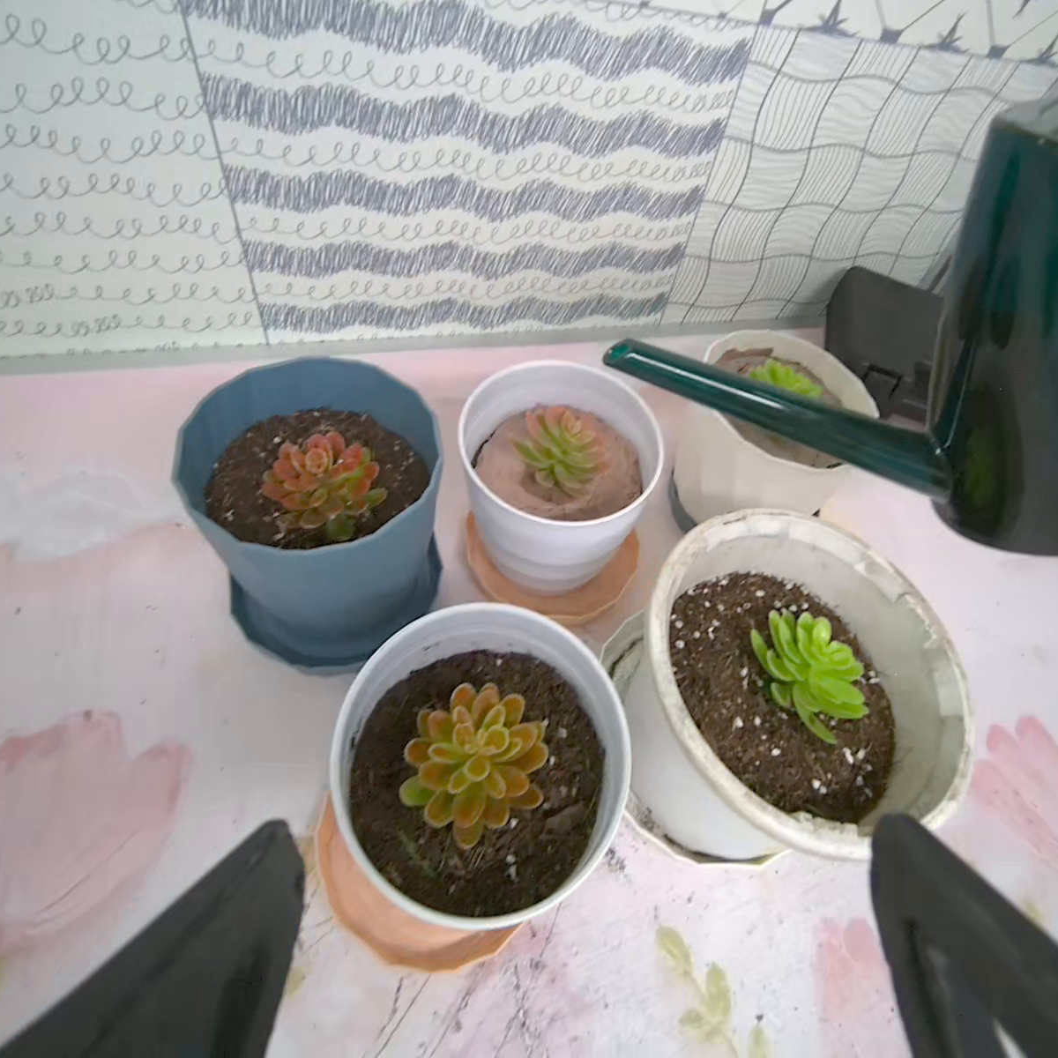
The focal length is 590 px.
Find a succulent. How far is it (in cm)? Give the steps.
Position in the image: (477, 755)
Opposite edges: (439, 709), (509, 816)
Apparent span = sqrt((509 - 439)^2 + (816 - 709)^2) = 128 px
Actual span: about 5.3 cm
Distance from the camera = focal length * actual span / apparent span = 590 * 5.3 / 128 = 24.4 cm
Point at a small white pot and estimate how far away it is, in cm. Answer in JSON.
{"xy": [882, 622], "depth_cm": 33.6}
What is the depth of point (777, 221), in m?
0.64
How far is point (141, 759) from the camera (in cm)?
33.6
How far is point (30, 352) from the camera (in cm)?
49.4
